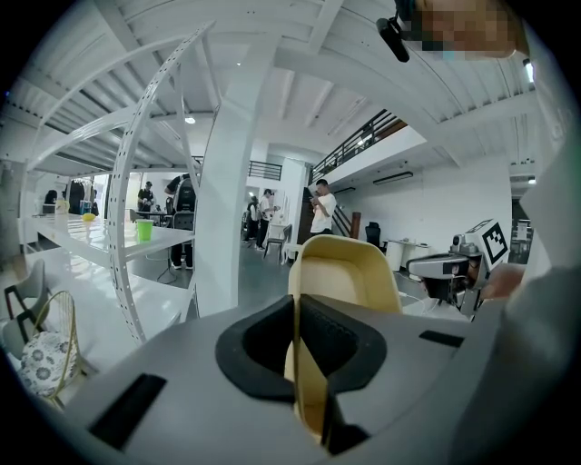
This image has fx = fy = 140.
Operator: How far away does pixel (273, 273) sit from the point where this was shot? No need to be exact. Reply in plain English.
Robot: The z-distance from the camera to pixel (273, 273) is 223 cm.
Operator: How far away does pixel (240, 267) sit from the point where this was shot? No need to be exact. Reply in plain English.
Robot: The z-distance from the camera to pixel (240, 267) is 228 cm.
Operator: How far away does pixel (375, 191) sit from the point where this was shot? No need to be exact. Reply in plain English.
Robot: The z-distance from the camera to pixel (375, 191) is 406 cm.
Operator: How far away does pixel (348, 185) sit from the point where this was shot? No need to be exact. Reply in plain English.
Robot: The z-distance from the camera to pixel (348, 185) is 505 cm.
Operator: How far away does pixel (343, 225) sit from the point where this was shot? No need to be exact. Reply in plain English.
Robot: The z-distance from the camera to pixel (343, 225) is 375 cm.
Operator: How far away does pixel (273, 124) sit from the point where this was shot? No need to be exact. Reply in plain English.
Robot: The z-distance from the camera to pixel (273, 124) is 592 cm.
